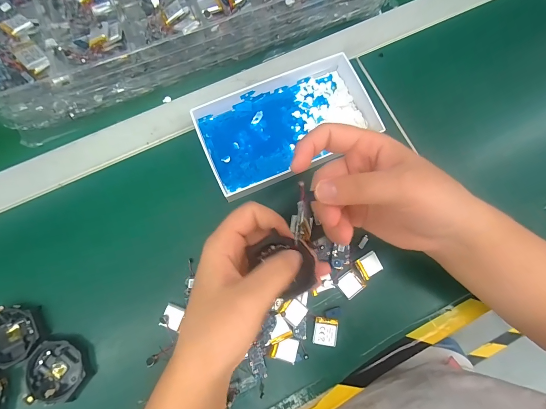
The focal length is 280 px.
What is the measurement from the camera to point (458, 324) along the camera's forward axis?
263mm

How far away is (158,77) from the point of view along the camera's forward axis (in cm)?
30.2

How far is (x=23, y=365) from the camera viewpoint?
24.2 cm

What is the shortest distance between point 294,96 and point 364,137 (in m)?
0.141

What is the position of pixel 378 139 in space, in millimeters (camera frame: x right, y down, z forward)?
(74, -45, 195)

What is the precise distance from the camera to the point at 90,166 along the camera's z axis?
29.2 centimetres

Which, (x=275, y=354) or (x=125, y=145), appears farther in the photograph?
(x=125, y=145)

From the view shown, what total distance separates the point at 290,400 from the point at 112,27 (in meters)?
0.390

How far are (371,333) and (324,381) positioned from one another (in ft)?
0.202

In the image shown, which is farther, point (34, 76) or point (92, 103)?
point (92, 103)

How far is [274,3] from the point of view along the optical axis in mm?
282

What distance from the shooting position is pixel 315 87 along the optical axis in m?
0.312

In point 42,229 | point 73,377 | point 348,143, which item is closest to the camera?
point 348,143

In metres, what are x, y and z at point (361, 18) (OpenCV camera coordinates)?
(0.107, -0.226, 0.340)

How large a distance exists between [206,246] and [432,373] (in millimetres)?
256

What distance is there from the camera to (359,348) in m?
0.261

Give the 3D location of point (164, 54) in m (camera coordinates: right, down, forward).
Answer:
(-0.112, -0.155, 0.289)

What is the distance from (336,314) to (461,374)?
0.433ft

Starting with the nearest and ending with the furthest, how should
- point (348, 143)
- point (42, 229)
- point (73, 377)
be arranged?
point (348, 143) → point (73, 377) → point (42, 229)

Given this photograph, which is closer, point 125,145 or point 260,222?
point 260,222

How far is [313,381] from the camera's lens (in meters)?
0.254

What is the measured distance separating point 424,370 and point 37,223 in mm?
415

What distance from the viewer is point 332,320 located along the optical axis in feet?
0.861
